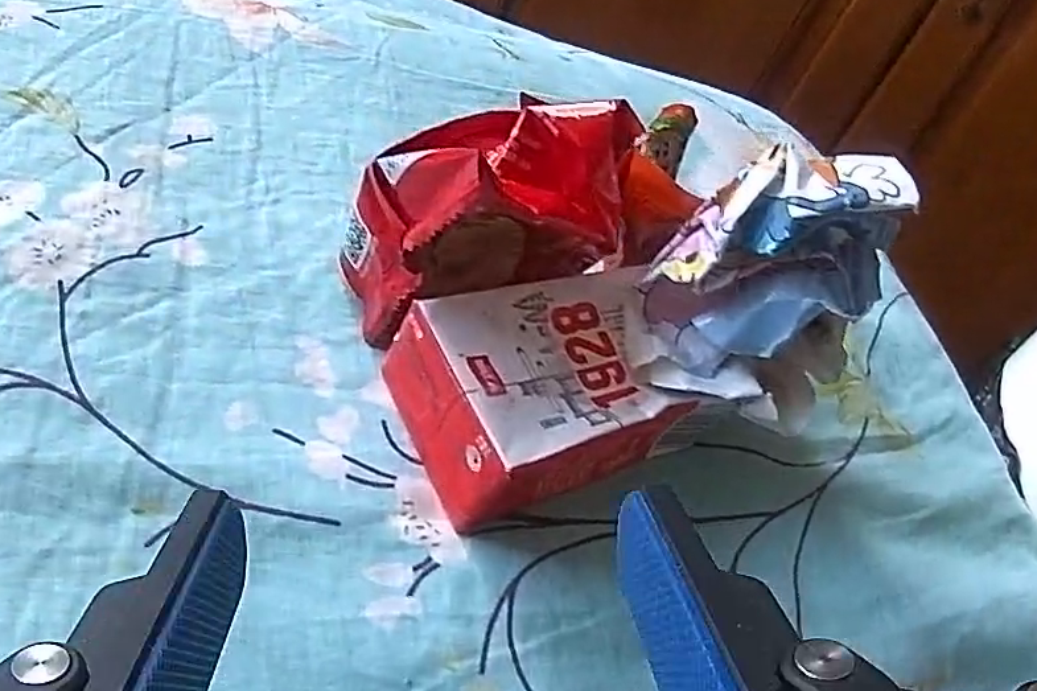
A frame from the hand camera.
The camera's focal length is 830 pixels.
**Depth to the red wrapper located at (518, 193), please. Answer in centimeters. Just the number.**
20.0

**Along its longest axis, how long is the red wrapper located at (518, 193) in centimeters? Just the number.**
8.7

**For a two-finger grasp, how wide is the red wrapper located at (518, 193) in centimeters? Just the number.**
4.8

